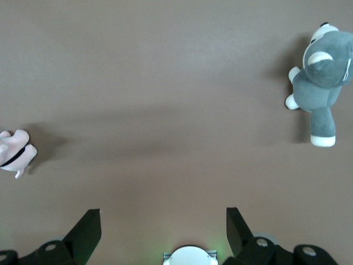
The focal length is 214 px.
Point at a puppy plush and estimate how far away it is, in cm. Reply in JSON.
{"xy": [14, 152], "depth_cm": 57.8}
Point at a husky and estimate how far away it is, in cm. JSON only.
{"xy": [320, 82], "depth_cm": 46.9}
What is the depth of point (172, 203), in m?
0.685
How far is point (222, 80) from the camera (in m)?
0.584
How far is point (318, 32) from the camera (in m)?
0.474
